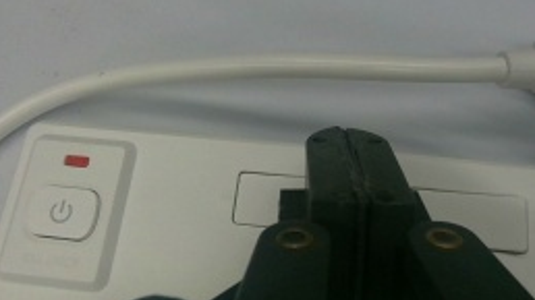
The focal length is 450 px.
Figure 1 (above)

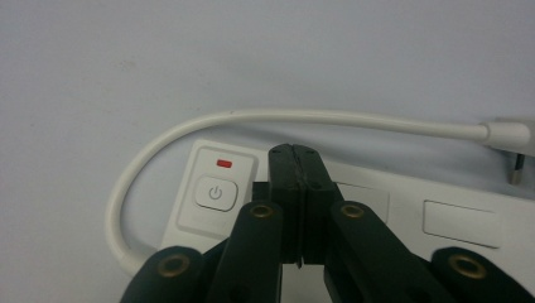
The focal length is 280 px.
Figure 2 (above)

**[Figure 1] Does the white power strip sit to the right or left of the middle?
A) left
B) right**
A)

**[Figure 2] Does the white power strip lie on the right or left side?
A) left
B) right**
B)

